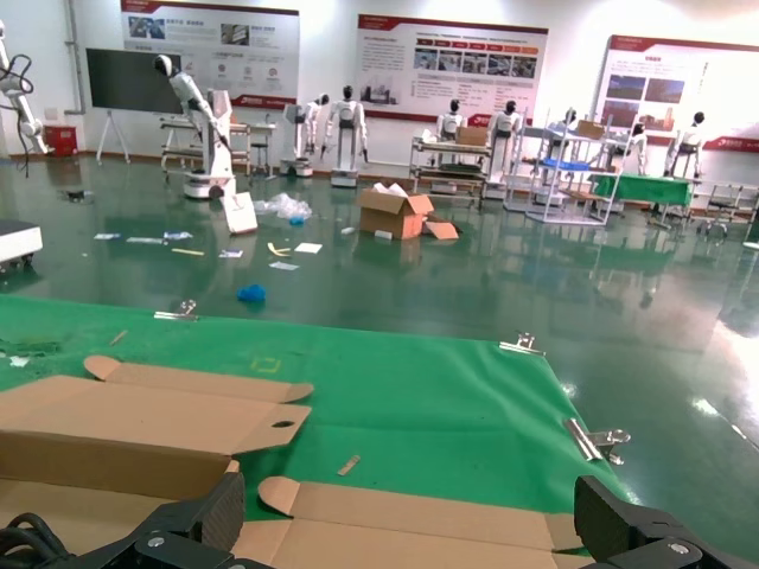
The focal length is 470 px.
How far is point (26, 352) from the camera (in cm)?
64.5
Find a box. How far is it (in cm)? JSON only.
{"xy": [386, 212], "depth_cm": 445.2}
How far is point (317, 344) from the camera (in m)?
0.746
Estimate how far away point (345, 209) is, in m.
5.481
